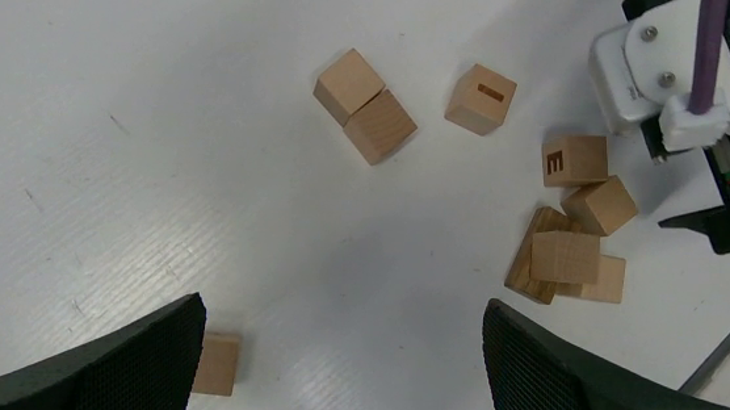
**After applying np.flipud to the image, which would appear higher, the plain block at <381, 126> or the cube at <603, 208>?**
The cube

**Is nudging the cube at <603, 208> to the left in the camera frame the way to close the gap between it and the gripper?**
Yes

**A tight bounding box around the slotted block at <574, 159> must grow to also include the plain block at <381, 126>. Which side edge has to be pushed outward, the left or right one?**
Left

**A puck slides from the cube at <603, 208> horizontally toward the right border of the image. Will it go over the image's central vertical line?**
No

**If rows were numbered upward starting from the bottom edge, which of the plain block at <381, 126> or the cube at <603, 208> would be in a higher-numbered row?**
The plain block

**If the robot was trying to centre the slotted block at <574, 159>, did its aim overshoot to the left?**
Yes

